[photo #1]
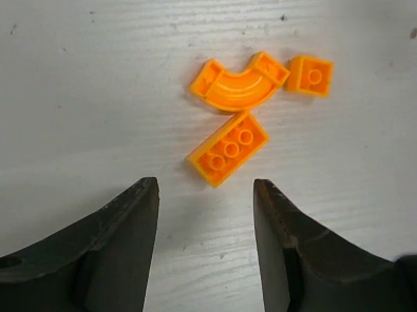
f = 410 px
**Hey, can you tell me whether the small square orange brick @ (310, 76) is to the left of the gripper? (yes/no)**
no

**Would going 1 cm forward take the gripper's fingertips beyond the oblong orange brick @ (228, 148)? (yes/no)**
no

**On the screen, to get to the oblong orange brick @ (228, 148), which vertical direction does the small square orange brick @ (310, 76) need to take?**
down

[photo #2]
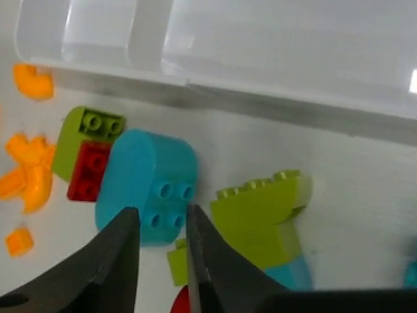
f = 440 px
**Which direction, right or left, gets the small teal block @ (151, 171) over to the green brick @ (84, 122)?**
left

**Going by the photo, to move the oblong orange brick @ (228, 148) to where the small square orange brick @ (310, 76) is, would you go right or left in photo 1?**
right

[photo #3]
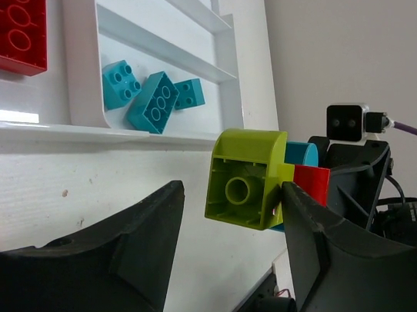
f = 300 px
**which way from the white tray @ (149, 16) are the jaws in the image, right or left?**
right

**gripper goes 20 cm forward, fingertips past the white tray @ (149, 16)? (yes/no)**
no

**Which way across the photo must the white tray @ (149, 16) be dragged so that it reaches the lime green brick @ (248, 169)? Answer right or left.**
right

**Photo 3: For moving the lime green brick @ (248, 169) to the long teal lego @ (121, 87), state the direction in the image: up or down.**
up

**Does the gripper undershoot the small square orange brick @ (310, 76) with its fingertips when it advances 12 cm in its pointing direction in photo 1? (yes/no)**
no

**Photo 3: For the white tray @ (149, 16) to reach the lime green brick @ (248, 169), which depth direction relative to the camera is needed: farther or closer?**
closer

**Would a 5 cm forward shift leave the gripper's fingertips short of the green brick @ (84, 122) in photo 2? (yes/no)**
yes

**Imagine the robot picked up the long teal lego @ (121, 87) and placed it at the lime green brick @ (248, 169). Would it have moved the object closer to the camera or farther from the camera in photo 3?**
closer

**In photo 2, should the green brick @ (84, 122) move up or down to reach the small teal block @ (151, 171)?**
down

